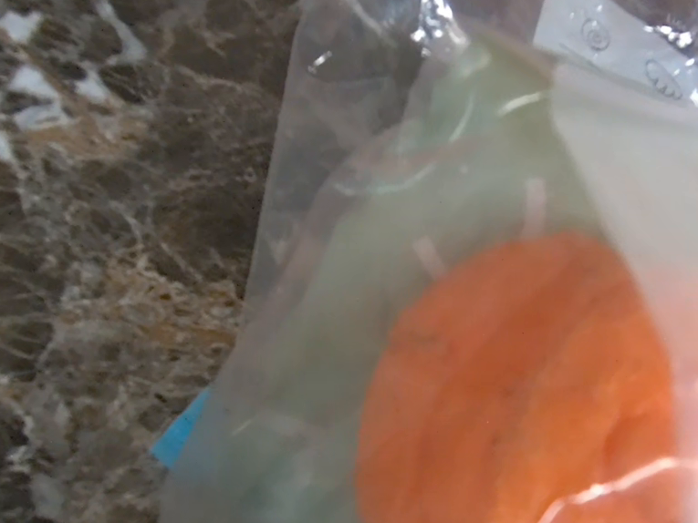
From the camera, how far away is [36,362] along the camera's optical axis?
12.1 centimetres

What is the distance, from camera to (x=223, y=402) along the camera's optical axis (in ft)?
0.414

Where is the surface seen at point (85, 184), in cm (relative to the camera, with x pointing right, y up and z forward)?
(-4.9, 1.2, 13.1)

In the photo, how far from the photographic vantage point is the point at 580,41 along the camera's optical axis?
176 mm

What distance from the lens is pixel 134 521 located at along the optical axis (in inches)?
4.59

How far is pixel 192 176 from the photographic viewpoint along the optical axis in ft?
0.450

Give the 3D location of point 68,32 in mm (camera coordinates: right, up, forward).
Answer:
(-53, 40, 139)

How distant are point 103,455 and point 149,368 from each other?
0.017 m

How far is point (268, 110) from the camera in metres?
0.145

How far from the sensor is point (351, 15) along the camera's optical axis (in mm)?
157

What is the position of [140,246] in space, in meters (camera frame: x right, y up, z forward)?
(-0.040, 0.002, 0.131)

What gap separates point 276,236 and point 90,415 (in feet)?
0.161

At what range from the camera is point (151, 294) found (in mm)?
129

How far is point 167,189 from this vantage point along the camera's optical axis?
0.135 m
